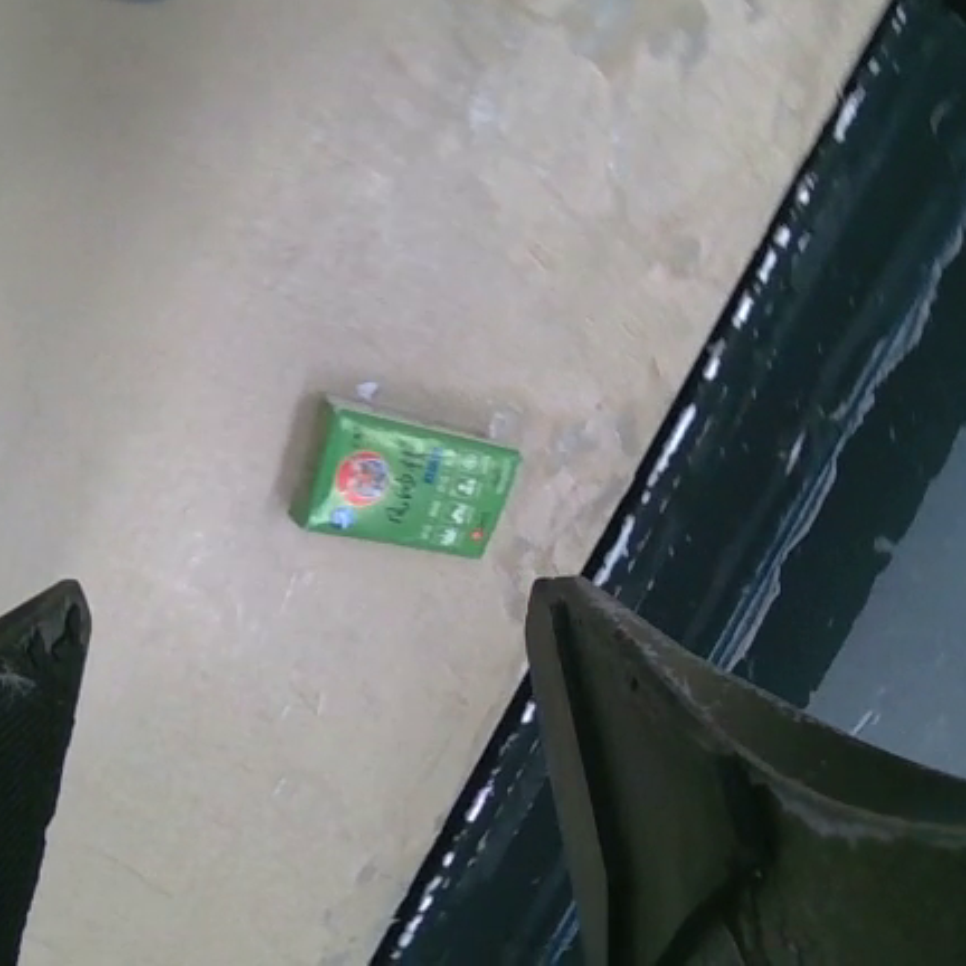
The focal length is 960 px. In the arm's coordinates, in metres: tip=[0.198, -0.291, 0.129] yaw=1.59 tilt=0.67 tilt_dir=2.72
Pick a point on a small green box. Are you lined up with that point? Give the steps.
Small green box: at (412, 484)
Where the gripper would land if it went straight down: (203, 433)
Gap right in the image ≈ 0.054 m
Gap up in the image ≈ -0.014 m
Image right, in the arm's axes = (cos(yaw), sin(yaw)) = (cos(1.59), sin(1.59)) = (-0.019, 1.000)
Image up, in the arm's axes = (-sin(yaw), cos(yaw)) = (-1.000, -0.019)
Move = gap right × image right + gap up × image up = 0.054 × (-0.019, 1.000) + (-0.014) × (-1.000, -0.019) = (0.013, 0.054) m
Target = tip + move = (0.198, -0.291) + (0.013, 0.054) = (0.211, -0.237) m
Distance to move = √(0.013² + 0.054²) = 0.056 m
Lined up (within 0.02 m)? 0.056 ≥ 0.02, so no
